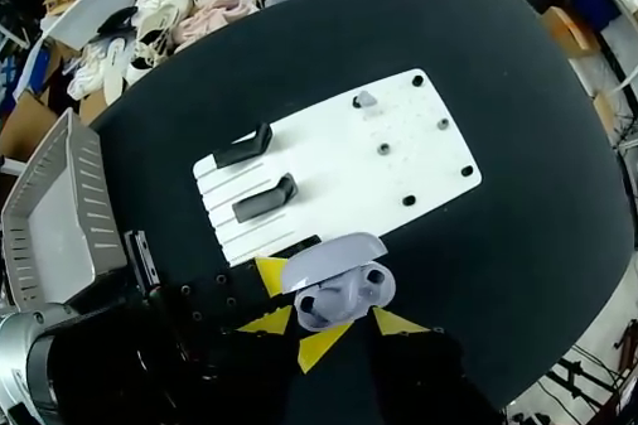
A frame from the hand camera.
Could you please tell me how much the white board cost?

Sorry, I can't tell its price from a photo.

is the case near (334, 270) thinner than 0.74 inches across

no

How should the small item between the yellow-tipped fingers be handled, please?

Please grip it gently and steadily, taking care not to strain its hinged lid.

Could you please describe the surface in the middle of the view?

It is a dark, smooth tabletop with rounded edges, surrounded by assorted clutter.

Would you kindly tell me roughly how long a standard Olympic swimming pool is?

A standard Olympic swimming pool is 50 metres long.

